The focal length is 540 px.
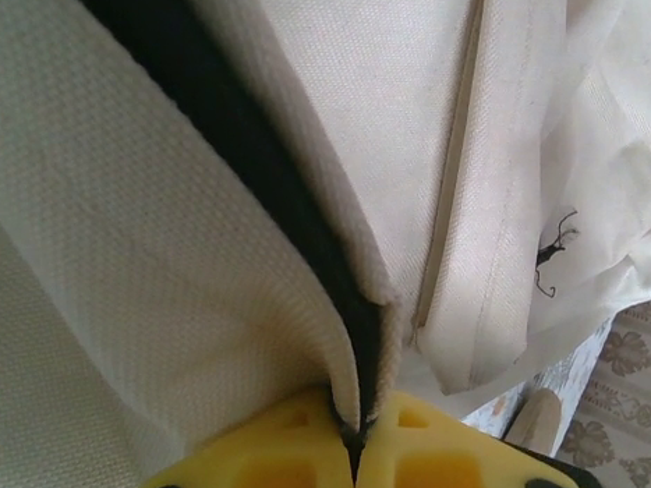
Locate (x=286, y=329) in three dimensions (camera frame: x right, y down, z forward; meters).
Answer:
(-0.006, 0.012, 0.080)

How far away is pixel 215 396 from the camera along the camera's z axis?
3.30 inches

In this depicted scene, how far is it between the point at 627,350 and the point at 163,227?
848mm

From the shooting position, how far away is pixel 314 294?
0.074 metres

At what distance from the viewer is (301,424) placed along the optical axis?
0.263 feet

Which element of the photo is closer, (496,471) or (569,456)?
(496,471)

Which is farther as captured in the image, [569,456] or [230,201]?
[569,456]

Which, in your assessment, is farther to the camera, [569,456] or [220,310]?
[569,456]

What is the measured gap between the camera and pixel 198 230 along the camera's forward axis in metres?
0.070

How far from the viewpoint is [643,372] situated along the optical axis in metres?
0.746

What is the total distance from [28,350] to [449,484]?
64 mm

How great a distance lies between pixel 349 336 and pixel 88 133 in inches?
1.68

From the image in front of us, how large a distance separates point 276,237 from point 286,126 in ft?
0.049

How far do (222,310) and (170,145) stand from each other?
1.03 inches

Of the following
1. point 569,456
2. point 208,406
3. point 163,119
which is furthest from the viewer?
point 569,456

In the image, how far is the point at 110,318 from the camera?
77mm

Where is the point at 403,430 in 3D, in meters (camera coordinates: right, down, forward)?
(0.011, 0.026, 0.078)

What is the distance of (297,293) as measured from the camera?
7.4 centimetres

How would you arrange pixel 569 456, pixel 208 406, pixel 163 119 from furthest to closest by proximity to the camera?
pixel 569 456 → pixel 208 406 → pixel 163 119

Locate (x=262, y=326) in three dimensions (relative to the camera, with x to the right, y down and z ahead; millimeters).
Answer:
(-9, 12, 81)

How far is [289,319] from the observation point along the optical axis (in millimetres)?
78

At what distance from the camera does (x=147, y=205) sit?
2.68 inches

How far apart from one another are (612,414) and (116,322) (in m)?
0.823
